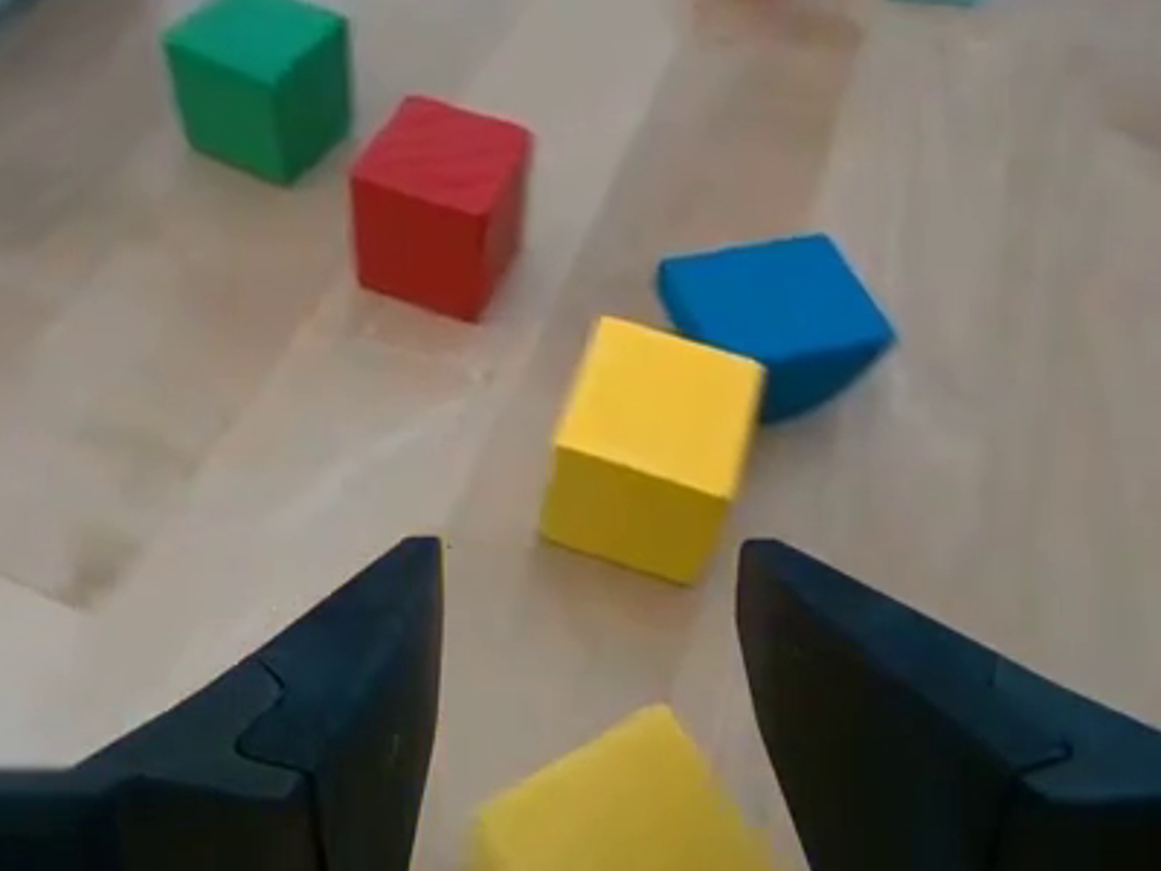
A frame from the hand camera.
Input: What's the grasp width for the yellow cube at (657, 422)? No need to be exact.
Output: 3 cm.
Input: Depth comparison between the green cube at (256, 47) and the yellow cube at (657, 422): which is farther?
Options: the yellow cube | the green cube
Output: the green cube
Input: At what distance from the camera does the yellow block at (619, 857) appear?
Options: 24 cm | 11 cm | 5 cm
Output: 11 cm
